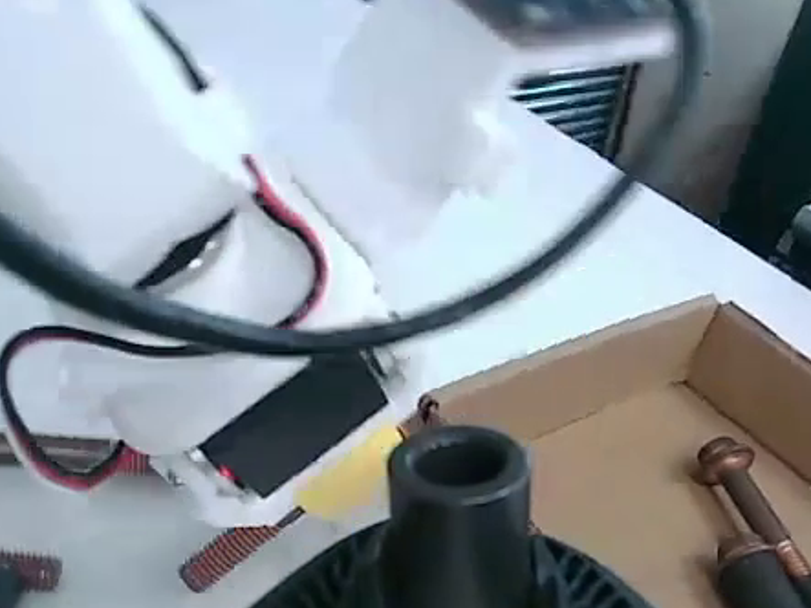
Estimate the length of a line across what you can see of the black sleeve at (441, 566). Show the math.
True span ≈ 2.2 cm
Edge pixels: (383, 571), (533, 559)
Apparent span = √((533 − 383)² + (571 − 559)²) = 150 px
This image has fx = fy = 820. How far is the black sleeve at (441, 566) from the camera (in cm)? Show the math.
Depth = focal length × true span / apparent span = 820 × 2.2 / 150 = 12.0 cm
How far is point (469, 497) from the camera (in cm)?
11.0
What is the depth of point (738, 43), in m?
1.609
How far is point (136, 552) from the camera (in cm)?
21.9
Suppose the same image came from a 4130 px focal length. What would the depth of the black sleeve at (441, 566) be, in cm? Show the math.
Depth = focal length × true span / apparent span = 4130 × 2.2 / 150 = 60.6 cm
